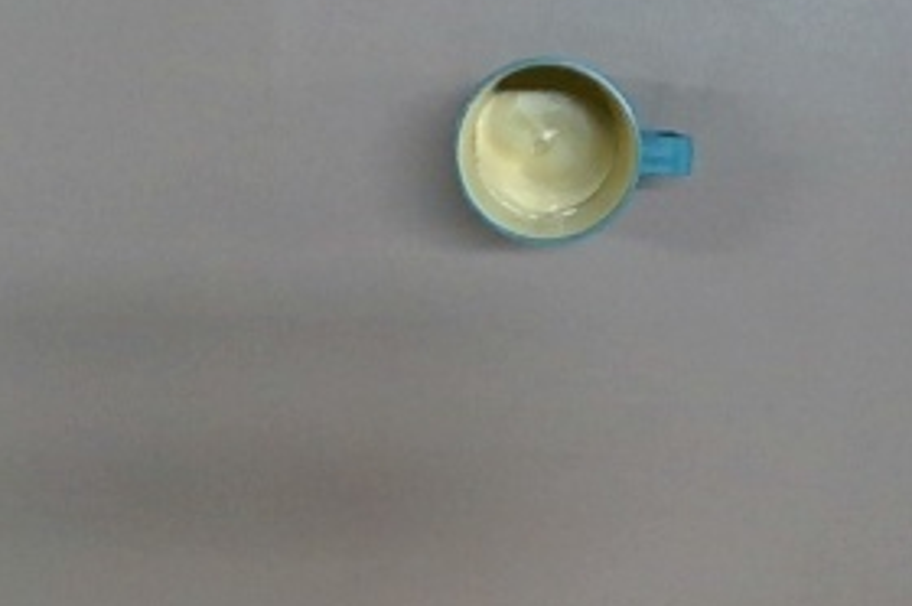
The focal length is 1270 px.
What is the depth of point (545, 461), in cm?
66.8
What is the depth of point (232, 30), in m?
0.637
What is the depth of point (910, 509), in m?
0.663
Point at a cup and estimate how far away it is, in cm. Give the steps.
Position in the image: (552, 148)
Endpoints: (467, 198), (626, 103)
Size in the image = √((626 - 467)² + (198 - 103)²) = 185 px
Physical size ≈ 9.1 cm
Distance from the camera = focal length · physical size / size in the image = 1270 · 9.1 / 185 = 62.5 cm
